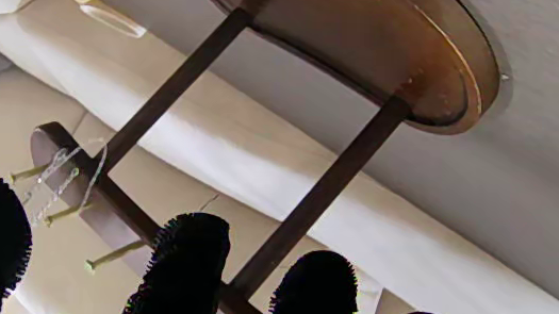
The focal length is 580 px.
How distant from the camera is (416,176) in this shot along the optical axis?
47.5cm

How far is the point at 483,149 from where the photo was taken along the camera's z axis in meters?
0.355

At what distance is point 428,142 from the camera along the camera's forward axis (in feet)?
1.314

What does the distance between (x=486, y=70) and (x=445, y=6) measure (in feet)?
0.127

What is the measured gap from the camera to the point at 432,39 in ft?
0.866

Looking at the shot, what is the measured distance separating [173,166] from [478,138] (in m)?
0.375

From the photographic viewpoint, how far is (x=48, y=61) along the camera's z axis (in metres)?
0.694

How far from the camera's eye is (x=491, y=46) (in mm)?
264

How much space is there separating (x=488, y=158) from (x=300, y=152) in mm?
252

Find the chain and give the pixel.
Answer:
[55,182]

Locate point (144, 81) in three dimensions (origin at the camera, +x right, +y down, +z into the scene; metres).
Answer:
(-0.161, -0.089, 0.675)

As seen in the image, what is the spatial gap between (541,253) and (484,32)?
8.75 inches

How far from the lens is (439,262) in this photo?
0.510 m

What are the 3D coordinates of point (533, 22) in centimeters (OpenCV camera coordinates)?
(9.7, -5.2, 23.4)

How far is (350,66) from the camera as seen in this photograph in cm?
34.9
